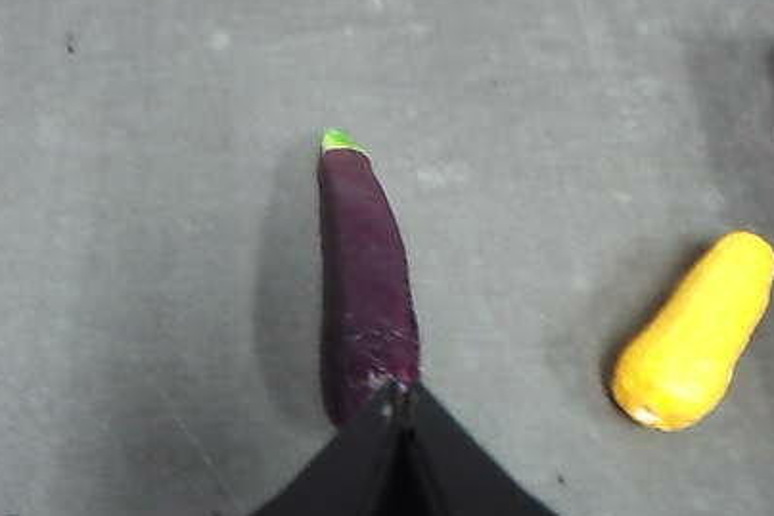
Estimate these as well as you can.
The approach-axis offset between the TCP and the dark purple eggplant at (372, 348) is twenty centimetres.
Relative to the end effector, the dark purple eggplant falls on the left.
